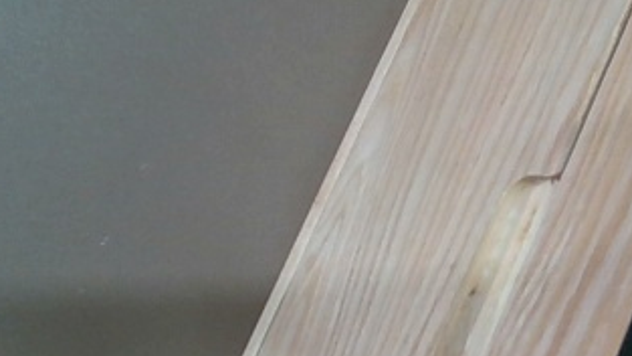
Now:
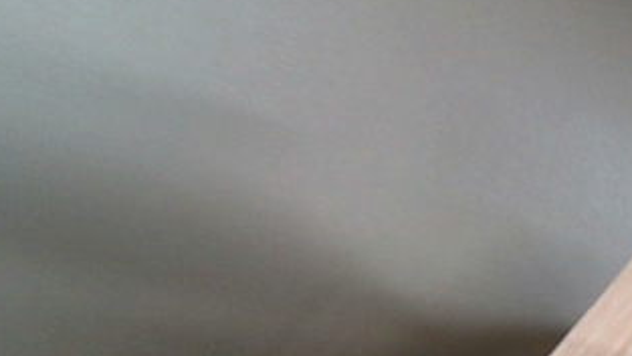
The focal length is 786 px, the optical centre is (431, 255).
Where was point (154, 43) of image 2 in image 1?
out of view
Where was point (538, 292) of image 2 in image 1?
out of view
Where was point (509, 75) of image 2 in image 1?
out of view
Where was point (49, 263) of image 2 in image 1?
out of view
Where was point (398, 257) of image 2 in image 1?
out of view
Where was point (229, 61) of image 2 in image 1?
out of view
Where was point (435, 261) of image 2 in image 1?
out of view
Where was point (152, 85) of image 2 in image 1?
out of view
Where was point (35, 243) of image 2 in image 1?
out of view
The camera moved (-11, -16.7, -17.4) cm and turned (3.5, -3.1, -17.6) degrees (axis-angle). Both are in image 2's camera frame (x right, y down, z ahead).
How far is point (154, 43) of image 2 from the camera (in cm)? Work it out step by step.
In image 1: out of view, so can't triangulate
Depth by eye ~ 37.9 cm
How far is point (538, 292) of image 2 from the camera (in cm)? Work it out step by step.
In image 1: out of view, so can't triangulate
Depth by eye ~ 51.3 cm
